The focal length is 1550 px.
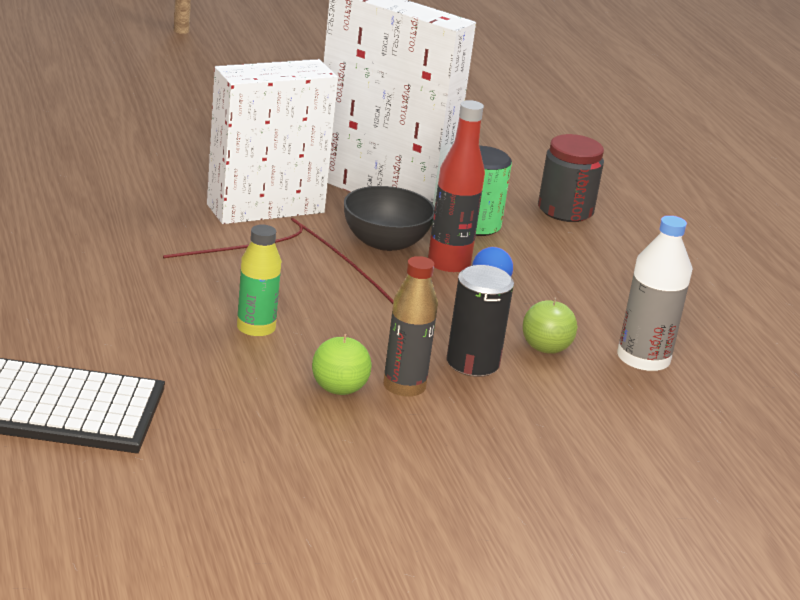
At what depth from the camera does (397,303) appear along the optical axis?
1.77 meters

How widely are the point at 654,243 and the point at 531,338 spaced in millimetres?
190

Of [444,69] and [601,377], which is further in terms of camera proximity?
[444,69]

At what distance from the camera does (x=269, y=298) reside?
1.88 meters

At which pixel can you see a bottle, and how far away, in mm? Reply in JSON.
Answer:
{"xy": [259, 283], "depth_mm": 1860}

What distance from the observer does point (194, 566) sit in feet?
4.95

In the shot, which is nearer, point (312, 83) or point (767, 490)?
point (767, 490)

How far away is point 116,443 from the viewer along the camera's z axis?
165.2 cm

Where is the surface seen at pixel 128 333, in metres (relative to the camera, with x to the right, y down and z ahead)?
(-0.326, 0.040, 1.868)

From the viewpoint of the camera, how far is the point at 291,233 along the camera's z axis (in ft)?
7.03

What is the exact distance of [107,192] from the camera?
2.19m

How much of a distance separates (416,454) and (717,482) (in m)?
0.34

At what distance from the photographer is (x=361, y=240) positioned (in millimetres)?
2117

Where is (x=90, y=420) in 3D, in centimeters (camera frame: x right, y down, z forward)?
(-33.4, 13.0, 167.5)

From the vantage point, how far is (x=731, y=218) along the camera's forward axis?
2348 mm

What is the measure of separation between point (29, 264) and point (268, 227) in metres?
0.34

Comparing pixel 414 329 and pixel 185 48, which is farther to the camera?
pixel 185 48

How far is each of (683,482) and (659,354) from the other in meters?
0.24
